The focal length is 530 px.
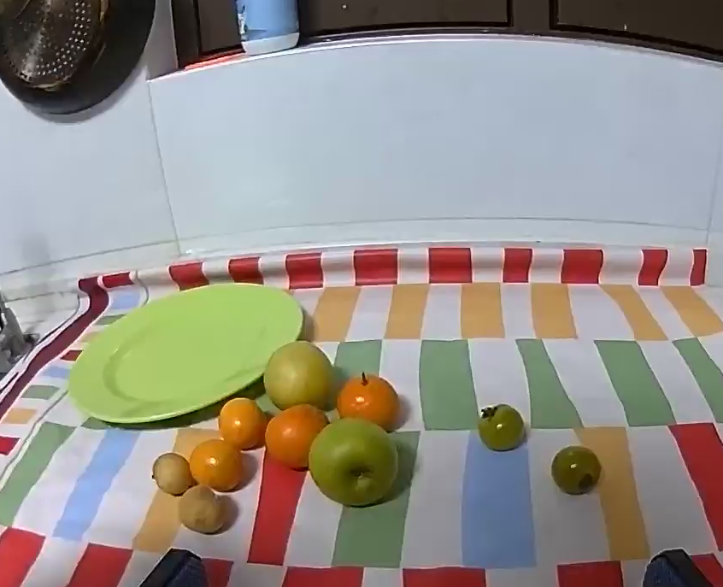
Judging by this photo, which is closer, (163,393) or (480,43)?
(163,393)

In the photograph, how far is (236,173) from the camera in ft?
1.76

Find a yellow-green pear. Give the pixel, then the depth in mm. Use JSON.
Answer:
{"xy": [298, 374], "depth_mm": 346}

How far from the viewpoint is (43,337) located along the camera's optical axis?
56.0cm

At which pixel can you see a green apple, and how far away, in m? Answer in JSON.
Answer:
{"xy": [354, 462], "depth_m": 0.268}

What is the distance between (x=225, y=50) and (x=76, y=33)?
172mm

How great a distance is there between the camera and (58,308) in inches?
24.22

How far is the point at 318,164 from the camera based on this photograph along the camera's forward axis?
52.3 cm

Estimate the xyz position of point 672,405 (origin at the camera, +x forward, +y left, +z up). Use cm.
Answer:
(32.6, -22.4, -7.4)

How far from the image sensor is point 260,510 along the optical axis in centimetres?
28.5

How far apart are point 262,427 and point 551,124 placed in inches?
15.00

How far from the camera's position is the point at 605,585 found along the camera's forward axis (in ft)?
0.69

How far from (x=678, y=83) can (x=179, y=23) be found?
53.5cm

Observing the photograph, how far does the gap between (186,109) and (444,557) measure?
48.1 centimetres

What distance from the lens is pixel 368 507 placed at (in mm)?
280

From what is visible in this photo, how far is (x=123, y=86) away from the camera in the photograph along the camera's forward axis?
0.50 meters

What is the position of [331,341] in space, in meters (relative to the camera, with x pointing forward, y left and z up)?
(0.452, 0.026, -0.041)

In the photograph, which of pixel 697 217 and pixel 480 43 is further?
pixel 697 217

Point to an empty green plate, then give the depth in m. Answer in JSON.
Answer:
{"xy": [185, 353], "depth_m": 0.457}

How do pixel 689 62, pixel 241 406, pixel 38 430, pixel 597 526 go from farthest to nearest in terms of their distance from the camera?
pixel 689 62 > pixel 38 430 > pixel 241 406 > pixel 597 526
